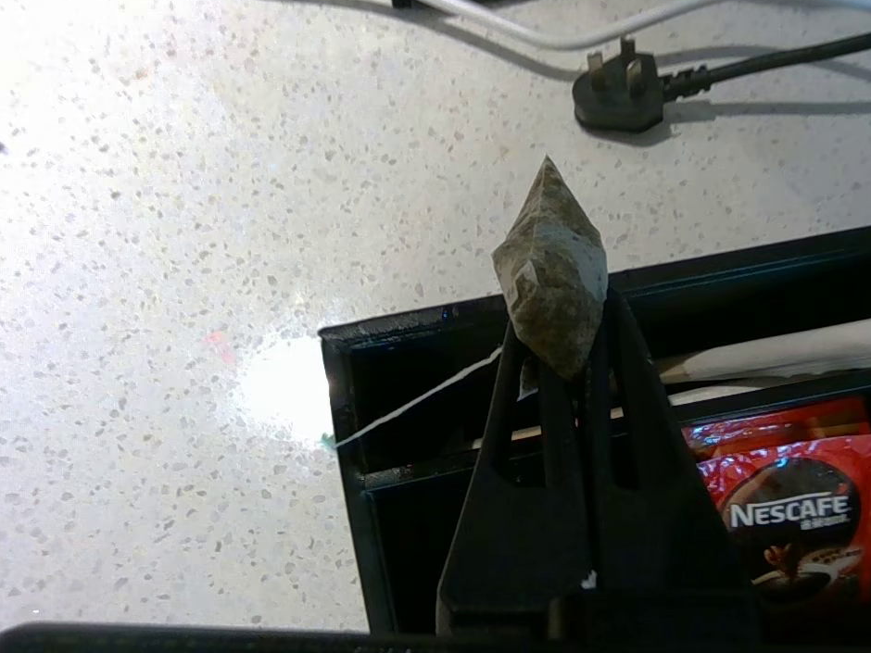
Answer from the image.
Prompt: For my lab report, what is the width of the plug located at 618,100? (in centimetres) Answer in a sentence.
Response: The plug located at 618,100 is approximately 3.8 cm in width.

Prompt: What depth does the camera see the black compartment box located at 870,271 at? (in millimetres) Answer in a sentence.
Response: The distance between the lens and the black compartment box located at 870,271 is 167 mm.

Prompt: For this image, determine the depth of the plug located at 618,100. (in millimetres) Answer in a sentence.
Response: The camera sees the plug located at 618,100 at a depth of 262 mm.

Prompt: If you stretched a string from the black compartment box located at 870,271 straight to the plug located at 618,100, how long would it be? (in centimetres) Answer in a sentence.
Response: Taking depth into account, the black compartment box located at 870,271 and the plug located at 618,100 are 13.8 cm apart.

